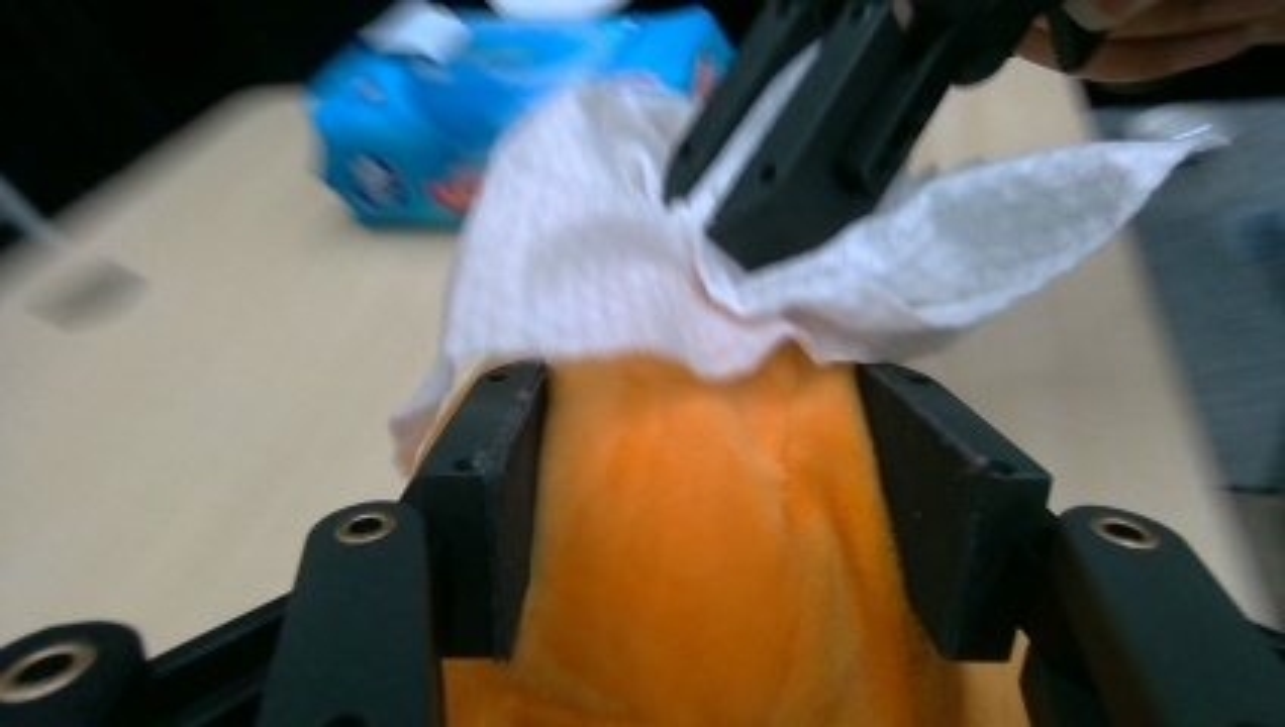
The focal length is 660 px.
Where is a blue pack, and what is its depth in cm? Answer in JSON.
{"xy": [413, 113], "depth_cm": 30.8}
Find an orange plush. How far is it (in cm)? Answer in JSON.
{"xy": [716, 613], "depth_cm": 8.2}
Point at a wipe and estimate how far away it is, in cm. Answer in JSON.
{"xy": [595, 280], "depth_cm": 11.5}
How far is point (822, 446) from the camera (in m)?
0.095
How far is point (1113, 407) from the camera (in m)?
0.209
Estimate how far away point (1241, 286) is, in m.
1.012
